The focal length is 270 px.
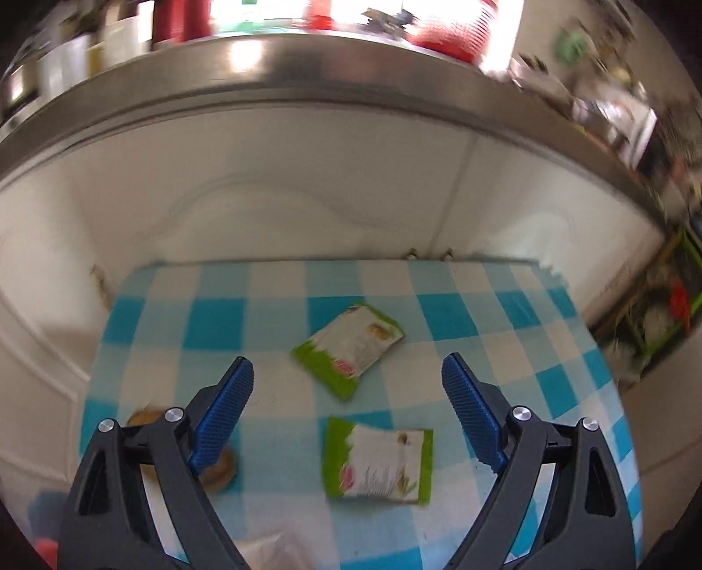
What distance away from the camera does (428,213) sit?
0.908 feet

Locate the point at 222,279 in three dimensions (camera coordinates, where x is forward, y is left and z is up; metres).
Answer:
(0.253, 0.126, 0.007)

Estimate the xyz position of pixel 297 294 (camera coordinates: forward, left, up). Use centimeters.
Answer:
(25.4, 4.8, -0.8)

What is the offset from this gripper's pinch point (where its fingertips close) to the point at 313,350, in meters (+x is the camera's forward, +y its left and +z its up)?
(0.077, 0.027, -0.015)

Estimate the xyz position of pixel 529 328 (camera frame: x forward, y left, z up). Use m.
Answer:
(0.265, -0.217, -0.050)

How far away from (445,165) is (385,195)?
67 millimetres

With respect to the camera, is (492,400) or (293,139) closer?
(492,400)

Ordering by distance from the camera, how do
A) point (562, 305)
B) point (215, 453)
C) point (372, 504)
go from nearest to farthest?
1. point (215, 453)
2. point (372, 504)
3. point (562, 305)

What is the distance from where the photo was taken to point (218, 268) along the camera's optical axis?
261mm

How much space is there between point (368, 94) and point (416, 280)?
195 mm

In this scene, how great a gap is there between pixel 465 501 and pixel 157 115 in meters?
0.386

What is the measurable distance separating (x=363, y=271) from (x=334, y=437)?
176 millimetres

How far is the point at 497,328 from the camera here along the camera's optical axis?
0.851 feet

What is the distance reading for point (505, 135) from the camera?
205 mm

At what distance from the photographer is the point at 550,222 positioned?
0.311 m

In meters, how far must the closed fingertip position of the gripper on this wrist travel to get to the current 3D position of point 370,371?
0.091

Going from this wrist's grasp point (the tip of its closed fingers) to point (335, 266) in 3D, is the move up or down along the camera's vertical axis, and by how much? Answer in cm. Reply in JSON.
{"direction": "up", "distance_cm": 5.6}

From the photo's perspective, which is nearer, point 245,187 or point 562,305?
point 245,187

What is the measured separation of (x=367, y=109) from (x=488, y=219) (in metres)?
0.202

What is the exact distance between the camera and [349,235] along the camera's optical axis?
284mm

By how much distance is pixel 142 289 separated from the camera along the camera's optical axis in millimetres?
227

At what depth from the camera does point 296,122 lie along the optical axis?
0.182m

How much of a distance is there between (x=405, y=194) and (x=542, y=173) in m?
0.188

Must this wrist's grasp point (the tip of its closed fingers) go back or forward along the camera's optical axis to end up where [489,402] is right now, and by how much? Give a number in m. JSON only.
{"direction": "back", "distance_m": 0.057}

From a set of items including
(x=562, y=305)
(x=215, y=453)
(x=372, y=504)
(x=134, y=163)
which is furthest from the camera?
(x=562, y=305)

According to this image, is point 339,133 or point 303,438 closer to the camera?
point 303,438

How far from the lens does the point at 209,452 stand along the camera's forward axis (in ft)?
0.209
